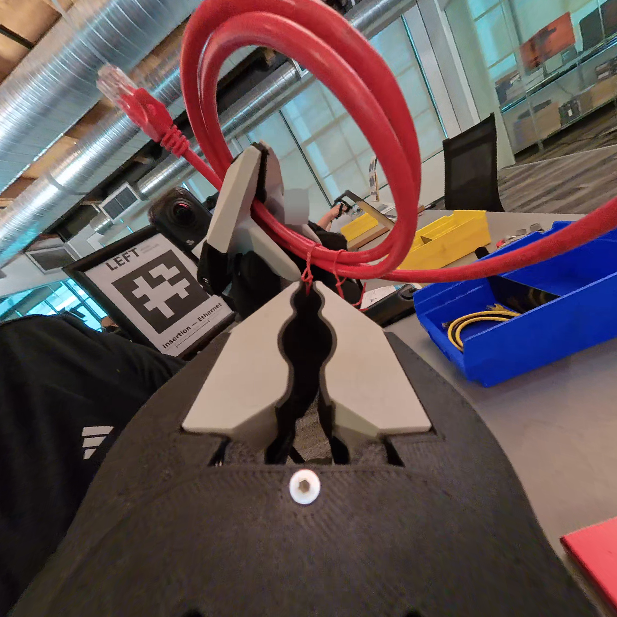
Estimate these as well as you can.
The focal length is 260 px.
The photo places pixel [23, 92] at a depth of 1.99 m.
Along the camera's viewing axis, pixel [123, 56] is 2.07 m out.
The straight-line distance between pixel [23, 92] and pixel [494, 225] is 3.33 m.
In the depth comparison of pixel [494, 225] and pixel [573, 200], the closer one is pixel [494, 225].
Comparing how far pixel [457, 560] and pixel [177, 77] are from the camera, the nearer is pixel [457, 560].
